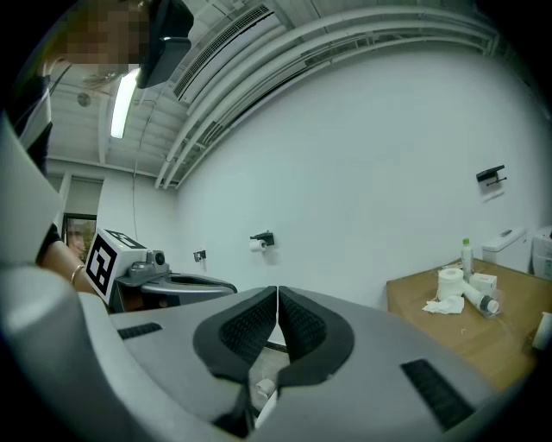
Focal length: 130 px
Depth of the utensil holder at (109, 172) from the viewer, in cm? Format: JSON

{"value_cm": null}

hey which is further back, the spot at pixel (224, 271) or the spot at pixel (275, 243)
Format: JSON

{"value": "spot at pixel (224, 271)"}

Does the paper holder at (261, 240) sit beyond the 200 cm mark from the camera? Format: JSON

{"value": false}

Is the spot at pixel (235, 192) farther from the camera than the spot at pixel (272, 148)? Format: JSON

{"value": true}

